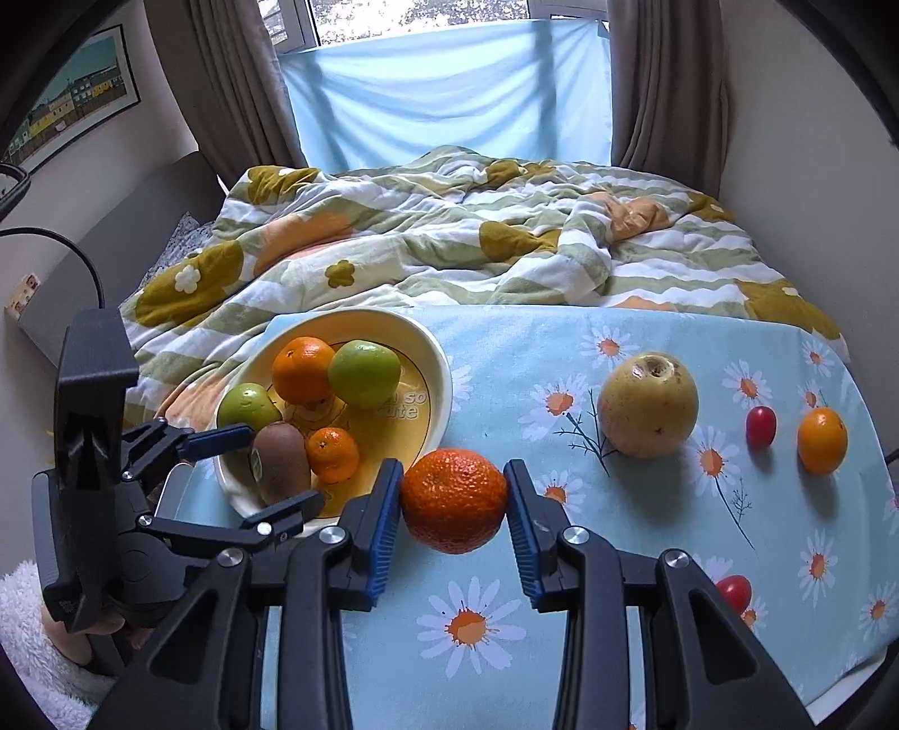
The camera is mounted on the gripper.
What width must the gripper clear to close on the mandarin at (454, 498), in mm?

That'd be about 33 millimeters.

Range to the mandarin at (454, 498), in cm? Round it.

The camera is 10 centimeters from the mandarin at (454, 498).

